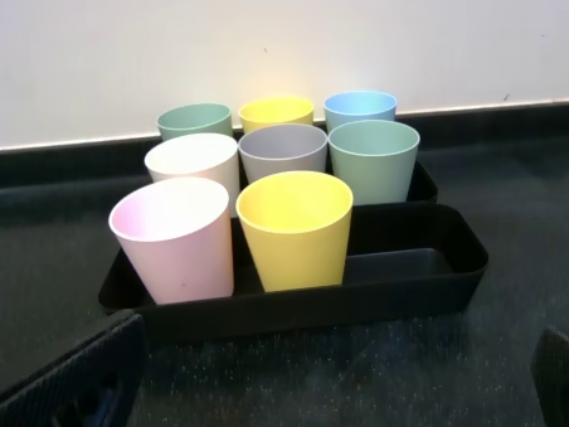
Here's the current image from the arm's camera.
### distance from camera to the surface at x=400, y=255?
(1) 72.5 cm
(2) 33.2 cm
(2)

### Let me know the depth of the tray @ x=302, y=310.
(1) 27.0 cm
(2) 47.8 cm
(1)

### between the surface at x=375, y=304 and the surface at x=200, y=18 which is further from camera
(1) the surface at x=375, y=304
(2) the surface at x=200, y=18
(2)

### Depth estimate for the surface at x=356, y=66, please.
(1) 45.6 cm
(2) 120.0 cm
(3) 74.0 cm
(1)

